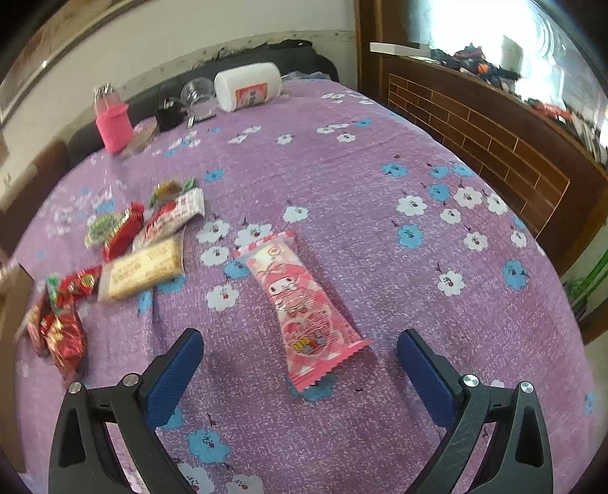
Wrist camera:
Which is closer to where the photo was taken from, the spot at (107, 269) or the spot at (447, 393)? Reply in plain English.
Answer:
From the camera's viewpoint, the closer of the spot at (107, 269) and the spot at (447, 393) is the spot at (447, 393).
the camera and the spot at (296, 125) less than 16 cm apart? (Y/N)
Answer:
N
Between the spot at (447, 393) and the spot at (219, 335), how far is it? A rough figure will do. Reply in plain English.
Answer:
A string stretched from the spot at (219, 335) to the spot at (447, 393) would measure 12 cm.
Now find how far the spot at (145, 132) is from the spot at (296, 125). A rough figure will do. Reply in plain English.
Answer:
The direct distance between the spot at (296, 125) and the spot at (145, 132) works out to 37 cm.
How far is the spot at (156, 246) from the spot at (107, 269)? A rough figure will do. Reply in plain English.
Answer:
The straight-line distance between the spot at (156, 246) and the spot at (107, 269) is 5 cm.
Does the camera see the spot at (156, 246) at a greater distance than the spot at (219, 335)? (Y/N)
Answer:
Y
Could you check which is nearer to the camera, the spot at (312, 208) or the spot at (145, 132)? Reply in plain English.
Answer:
Between the spot at (312, 208) and the spot at (145, 132), the one closer to the camera is the spot at (312, 208).
